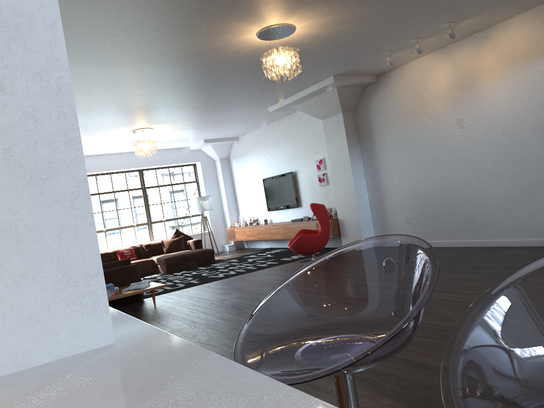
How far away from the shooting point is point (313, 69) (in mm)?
7034

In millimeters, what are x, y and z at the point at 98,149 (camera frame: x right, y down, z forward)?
(-3982, -1262, 10815)

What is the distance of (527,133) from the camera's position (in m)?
6.13

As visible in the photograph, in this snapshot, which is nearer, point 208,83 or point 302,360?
point 302,360

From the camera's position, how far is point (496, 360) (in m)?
0.75

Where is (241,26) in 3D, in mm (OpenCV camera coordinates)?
(-311, -1837, 4884)

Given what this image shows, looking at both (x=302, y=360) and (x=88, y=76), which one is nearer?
(x=302, y=360)

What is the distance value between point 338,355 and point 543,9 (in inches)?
247

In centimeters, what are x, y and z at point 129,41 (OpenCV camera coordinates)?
(-144, -165, 479)

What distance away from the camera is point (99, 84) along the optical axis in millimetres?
6017

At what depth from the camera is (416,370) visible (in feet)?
9.36

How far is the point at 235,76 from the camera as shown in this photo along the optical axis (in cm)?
671

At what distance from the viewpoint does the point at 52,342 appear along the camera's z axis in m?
1.14

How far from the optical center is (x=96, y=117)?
306 inches

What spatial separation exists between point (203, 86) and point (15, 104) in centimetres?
603

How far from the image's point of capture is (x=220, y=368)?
0.88m

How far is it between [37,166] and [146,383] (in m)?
0.61

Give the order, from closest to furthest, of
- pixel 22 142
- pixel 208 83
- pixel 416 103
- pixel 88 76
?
pixel 22 142 < pixel 88 76 < pixel 208 83 < pixel 416 103

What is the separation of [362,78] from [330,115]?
42.9 inches

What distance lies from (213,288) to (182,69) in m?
3.20

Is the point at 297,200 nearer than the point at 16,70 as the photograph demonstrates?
No

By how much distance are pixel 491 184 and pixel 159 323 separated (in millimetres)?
4849

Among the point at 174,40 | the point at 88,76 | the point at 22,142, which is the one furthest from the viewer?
the point at 88,76
